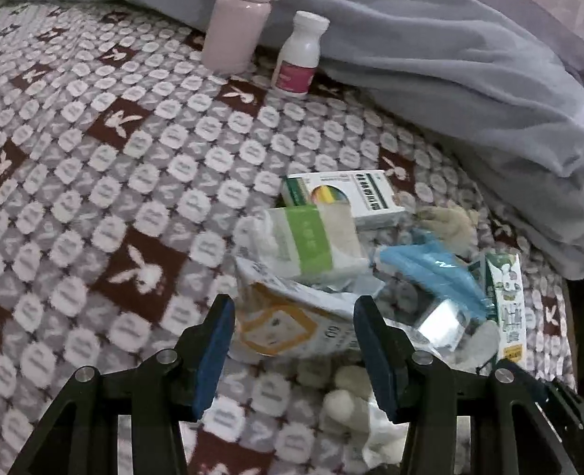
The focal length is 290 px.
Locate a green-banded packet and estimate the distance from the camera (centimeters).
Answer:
(309, 241), 19.9 centimeters

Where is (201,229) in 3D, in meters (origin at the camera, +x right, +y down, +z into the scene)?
(-0.069, -0.006, 0.213)

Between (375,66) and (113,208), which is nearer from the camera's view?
(113,208)

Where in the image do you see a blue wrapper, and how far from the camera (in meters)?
[432,270], 0.221 meters

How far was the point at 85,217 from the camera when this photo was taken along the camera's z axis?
17.9 centimetres

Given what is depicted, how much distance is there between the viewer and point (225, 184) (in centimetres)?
23.9

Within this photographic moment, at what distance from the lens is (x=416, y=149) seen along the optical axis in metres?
0.345

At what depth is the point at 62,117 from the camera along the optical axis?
0.206m

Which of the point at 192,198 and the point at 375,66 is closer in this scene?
the point at 192,198

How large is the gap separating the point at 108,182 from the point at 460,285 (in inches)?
12.03

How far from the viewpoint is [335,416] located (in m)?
0.145

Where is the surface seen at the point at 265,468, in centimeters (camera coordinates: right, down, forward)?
(-1.7, 14.5, 13.9)

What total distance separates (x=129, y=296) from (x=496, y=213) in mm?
433

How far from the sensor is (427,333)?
20.4cm

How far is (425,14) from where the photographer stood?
0.779ft

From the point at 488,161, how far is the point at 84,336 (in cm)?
45.2

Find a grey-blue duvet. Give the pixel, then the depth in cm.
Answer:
[462,67], 23.5 cm

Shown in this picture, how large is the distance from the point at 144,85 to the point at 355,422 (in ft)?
1.184

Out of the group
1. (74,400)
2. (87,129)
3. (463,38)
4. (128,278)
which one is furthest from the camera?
(463,38)

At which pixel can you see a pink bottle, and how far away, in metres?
[245, 16], 0.255 metres

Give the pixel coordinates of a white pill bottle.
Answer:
(300,56)

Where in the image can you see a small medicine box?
(345, 197)

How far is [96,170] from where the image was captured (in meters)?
0.199
